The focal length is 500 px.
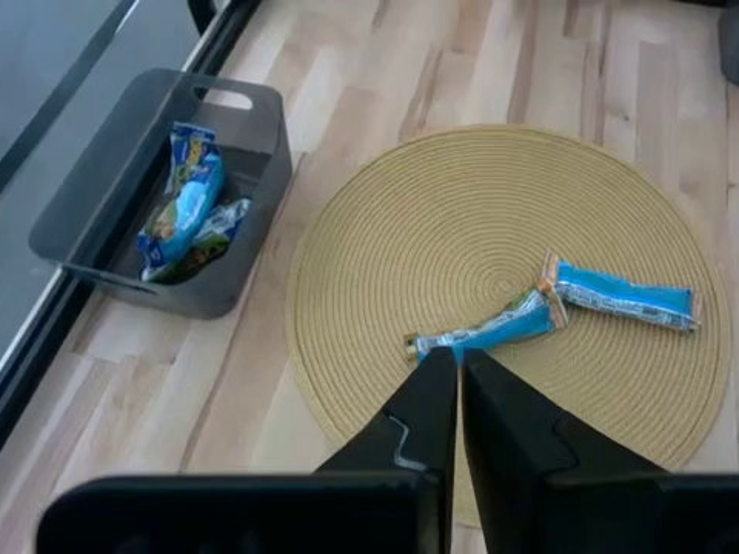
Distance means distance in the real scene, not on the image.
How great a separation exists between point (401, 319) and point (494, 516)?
0.33 m

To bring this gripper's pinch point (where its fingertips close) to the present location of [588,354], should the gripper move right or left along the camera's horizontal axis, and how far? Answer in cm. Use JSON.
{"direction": "right", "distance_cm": 15.6}

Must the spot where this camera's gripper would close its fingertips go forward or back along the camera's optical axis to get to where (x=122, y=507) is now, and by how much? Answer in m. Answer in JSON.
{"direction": "back", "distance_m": 0.072}

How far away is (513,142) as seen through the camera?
487 millimetres

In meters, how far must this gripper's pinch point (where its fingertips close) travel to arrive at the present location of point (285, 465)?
0.29

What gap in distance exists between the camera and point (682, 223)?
431mm

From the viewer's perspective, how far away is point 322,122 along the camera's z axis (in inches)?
20.32

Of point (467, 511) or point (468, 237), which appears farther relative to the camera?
point (468, 237)

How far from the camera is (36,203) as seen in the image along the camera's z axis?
5.132 feet

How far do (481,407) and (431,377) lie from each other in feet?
0.04

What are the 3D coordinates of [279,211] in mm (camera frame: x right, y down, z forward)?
(-82, -60, 470)

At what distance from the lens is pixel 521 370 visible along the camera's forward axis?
38.2 centimetres

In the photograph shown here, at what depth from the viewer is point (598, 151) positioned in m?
0.47

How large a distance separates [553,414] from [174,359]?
0.39 m

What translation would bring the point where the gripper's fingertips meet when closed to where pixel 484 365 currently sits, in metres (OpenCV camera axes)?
(0.003, -0.003, -0.014)

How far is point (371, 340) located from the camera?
40.5 cm

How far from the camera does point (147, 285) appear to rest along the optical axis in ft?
1.19

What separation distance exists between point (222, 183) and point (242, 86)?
86mm

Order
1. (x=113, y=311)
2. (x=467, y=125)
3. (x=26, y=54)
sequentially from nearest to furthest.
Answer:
(x=113, y=311), (x=467, y=125), (x=26, y=54)

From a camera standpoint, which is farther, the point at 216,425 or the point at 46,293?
the point at 46,293

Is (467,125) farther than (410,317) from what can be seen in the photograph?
Yes

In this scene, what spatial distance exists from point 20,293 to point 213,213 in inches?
50.88

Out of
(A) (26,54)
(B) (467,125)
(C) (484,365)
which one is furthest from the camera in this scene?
(A) (26,54)

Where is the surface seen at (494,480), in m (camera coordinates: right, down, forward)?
(0.020, 0.032, 0.077)

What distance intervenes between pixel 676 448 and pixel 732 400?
0.06 metres

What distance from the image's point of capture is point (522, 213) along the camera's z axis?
44.9 centimetres

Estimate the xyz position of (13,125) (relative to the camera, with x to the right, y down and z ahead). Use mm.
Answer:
(-1152, -492, 1713)
